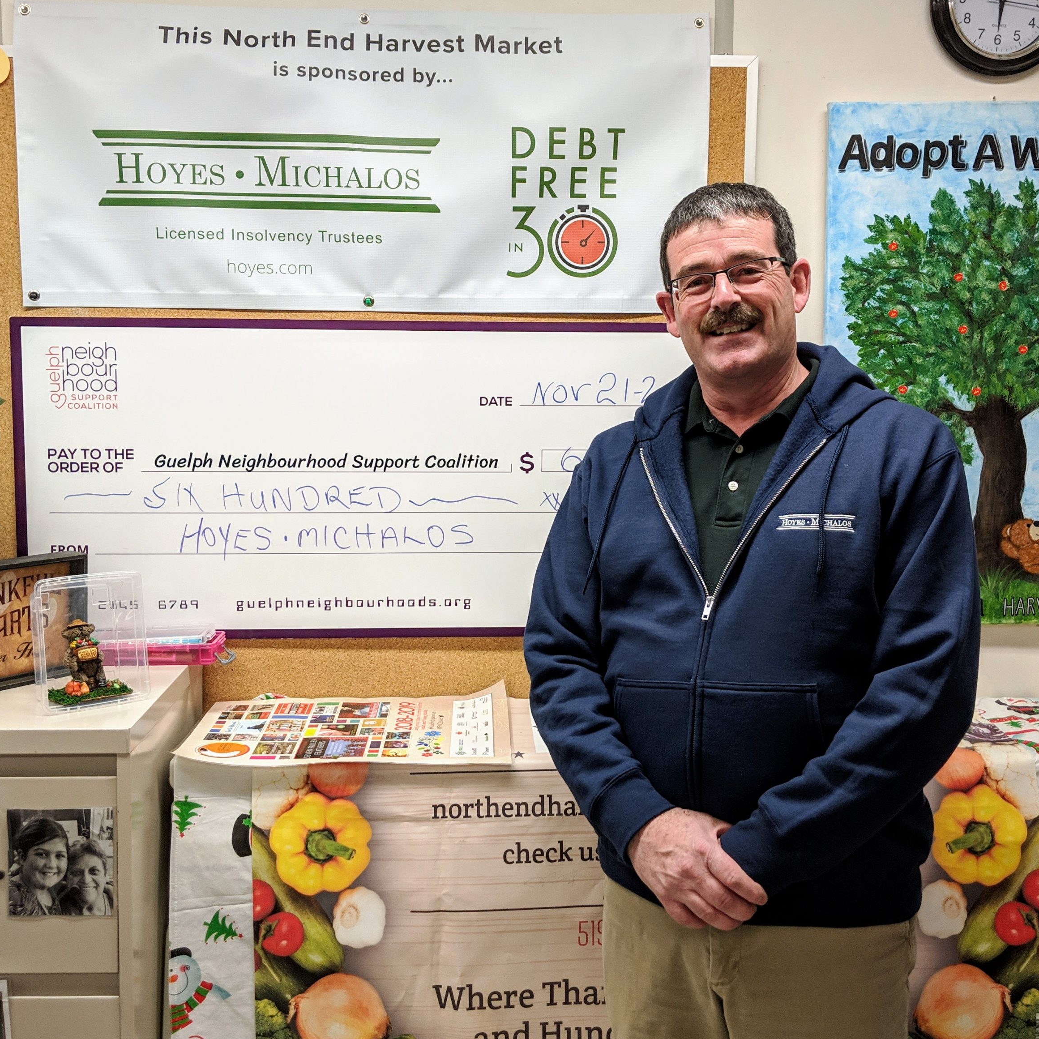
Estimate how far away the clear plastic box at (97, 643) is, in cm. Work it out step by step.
Opposite edges: (90, 573), (90, 707)
Actual span: about 24.6 cm
Apparent span = 707 - 573 = 134 px
Focal length: about 850 px
Distance = focal length * actual span / apparent span = 850 * 24.6 / 134 = 156.0 cm
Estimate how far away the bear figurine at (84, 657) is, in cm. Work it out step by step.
Opposite edges: (78, 619), (83, 694)
Actual span: about 13.0 cm
Apparent span = sqrt((83 - 78)^2 + (694 - 619)^2) = 75 px
Distance = focal length * actual span / apparent span = 850 * 13.0 / 75 = 147.3 cm
